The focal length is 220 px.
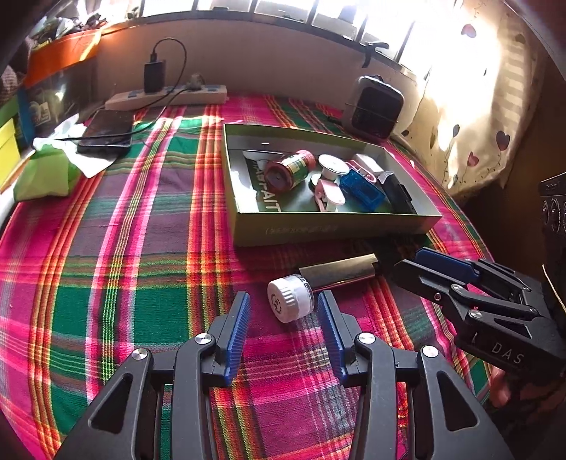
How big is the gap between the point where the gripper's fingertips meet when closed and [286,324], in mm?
19

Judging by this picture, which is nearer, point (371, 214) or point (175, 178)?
point (371, 214)

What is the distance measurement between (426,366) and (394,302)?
4.62 inches

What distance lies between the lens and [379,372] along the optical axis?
0.057m

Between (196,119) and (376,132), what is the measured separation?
1.146 feet

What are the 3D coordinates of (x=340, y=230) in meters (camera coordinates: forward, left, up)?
(0.176, -0.048, 0.008)

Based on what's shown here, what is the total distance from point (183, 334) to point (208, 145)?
0.217 meters

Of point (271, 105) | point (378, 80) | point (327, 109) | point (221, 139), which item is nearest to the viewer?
point (221, 139)

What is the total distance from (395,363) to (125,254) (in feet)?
0.575

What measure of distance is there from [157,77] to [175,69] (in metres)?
0.115

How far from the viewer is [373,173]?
0.846 ft

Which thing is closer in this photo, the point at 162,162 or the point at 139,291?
the point at 139,291

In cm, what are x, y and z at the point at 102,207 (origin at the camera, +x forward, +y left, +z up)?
(14.9, 16.6, 3.0)

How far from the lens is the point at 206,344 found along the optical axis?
7.3 centimetres

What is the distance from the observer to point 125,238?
0.139m

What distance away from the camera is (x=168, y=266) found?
136mm

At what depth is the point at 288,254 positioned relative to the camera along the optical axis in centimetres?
16.8

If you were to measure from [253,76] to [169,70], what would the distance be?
0.210 m

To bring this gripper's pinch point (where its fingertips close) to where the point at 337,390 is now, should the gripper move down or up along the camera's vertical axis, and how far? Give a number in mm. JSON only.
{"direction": "down", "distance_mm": 59}

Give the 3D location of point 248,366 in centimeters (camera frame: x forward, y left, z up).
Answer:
(11.1, 1.9, -7.3)

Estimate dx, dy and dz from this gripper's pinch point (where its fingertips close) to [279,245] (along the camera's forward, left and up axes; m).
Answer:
(0.039, 0.002, 0.031)

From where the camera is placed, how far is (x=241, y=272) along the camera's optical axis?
0.149m

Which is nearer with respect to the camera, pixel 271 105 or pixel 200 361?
pixel 200 361

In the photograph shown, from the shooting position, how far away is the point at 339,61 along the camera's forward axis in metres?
0.409

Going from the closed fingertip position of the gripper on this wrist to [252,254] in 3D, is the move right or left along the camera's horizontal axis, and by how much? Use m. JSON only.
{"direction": "left", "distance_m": 0.022}

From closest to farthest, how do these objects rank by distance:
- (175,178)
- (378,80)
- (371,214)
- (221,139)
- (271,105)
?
(371,214)
(175,178)
(221,139)
(378,80)
(271,105)

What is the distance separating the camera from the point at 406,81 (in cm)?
44.8
